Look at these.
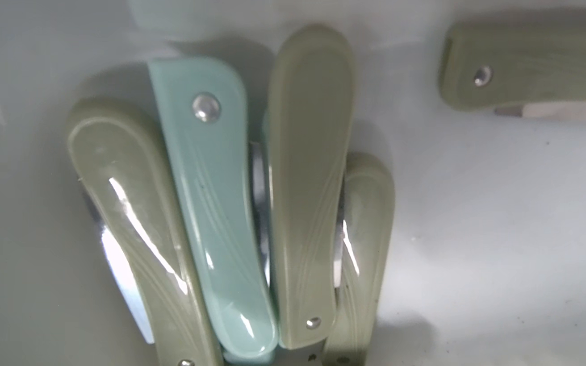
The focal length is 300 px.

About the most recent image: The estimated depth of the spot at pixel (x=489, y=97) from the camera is 85 mm.
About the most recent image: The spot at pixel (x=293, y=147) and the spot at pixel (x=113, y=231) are 57 mm apart.
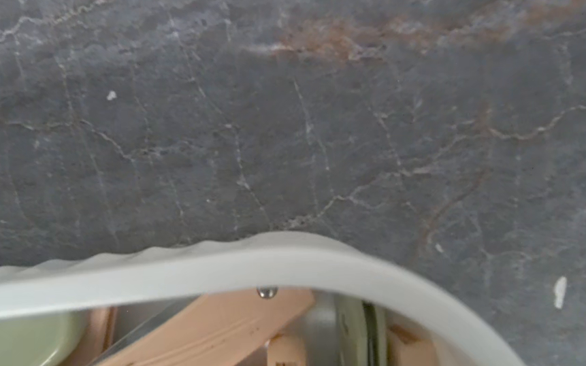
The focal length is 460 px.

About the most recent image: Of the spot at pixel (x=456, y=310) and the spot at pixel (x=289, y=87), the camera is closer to the spot at pixel (x=456, y=310).
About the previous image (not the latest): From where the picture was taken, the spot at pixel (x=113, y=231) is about 93 mm away.
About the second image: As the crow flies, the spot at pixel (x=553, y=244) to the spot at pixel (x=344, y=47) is 81 mm.
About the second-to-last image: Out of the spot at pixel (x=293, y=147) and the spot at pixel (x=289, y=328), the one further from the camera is the spot at pixel (x=289, y=328).
